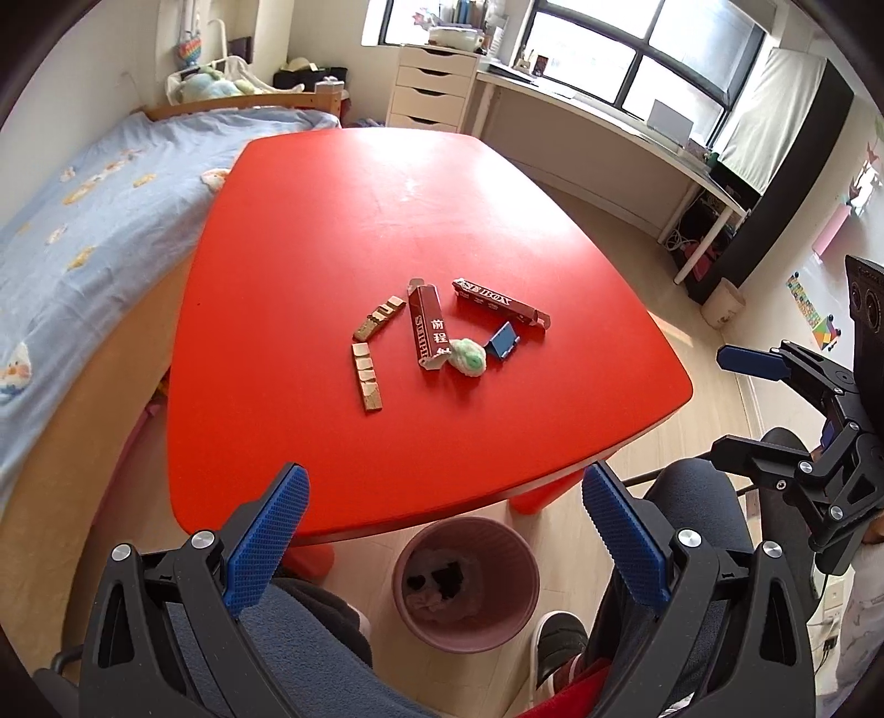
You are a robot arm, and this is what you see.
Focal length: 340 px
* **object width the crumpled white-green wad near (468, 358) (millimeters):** 28
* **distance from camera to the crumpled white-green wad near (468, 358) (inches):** 10.0
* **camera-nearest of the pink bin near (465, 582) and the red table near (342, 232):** red table
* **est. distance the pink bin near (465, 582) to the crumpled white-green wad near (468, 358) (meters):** 0.505
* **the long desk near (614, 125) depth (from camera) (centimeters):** 99.8
